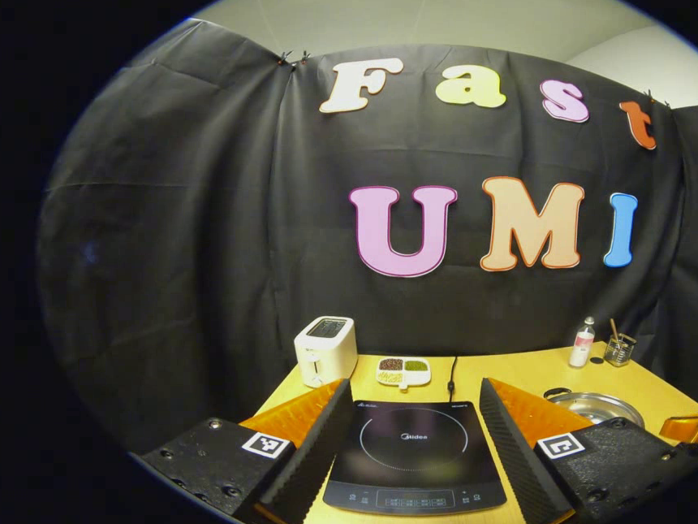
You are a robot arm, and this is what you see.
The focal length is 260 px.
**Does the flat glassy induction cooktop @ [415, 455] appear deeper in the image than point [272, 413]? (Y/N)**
Y.

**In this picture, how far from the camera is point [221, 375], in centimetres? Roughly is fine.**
Roughly 64 cm from the viewpoint.

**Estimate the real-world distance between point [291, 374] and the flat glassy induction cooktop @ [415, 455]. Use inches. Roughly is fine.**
The distance is about 17 in.

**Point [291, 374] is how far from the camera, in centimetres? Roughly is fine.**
About 63 cm from the camera.

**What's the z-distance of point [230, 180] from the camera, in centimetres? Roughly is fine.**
Looks like 70 cm.

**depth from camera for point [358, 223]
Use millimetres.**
729 mm or so.

